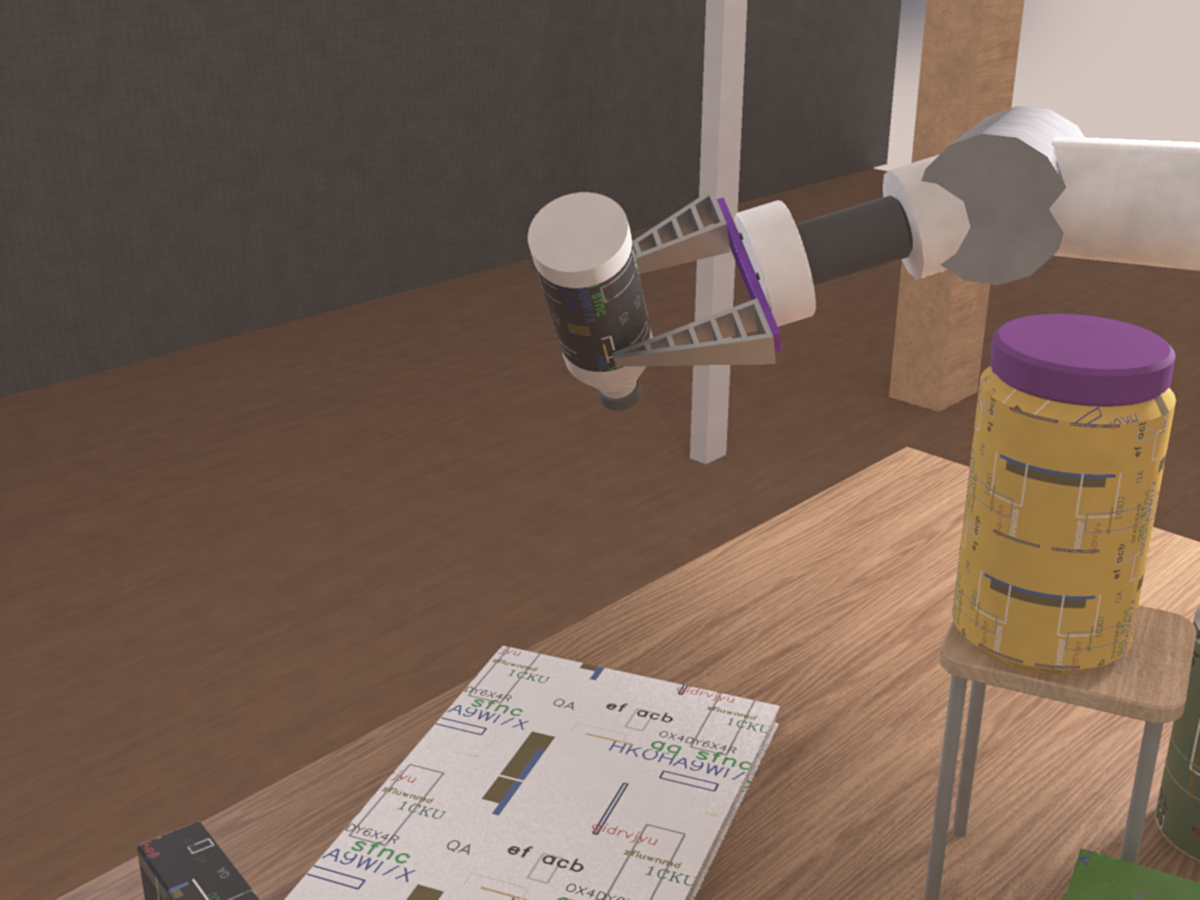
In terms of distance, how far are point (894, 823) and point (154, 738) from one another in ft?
5.621

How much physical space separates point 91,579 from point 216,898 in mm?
2230

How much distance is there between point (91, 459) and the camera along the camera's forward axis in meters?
3.140

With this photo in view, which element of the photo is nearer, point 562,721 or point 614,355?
point 562,721

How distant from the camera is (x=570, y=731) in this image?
0.771 meters

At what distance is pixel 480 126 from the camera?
4265mm

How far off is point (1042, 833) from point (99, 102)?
3208 millimetres

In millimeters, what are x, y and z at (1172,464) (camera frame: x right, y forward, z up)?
(1246, 3157, -32)

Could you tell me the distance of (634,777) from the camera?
73.5cm

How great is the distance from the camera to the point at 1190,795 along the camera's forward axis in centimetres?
68.6

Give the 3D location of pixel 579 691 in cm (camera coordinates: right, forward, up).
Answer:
(-1.1, 80.6, -13.4)

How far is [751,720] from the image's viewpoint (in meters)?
0.782

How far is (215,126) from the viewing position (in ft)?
11.987

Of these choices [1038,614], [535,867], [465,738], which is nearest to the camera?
[1038,614]

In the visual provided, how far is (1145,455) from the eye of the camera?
0.549 metres

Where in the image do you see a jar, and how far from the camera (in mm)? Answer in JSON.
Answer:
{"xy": [1063, 491], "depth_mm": 552}

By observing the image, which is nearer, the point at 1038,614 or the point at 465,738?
the point at 1038,614

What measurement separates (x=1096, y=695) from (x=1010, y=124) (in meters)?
0.440
